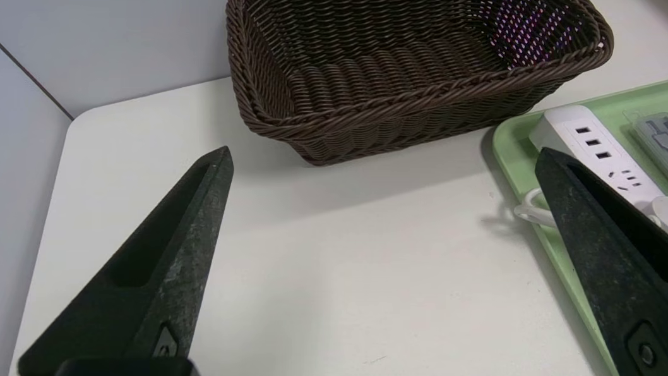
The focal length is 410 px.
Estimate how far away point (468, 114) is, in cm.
35.3
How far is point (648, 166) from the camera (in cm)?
34.8
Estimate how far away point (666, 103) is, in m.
0.385
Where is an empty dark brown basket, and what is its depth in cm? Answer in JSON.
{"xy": [415, 53], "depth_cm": 45.1}
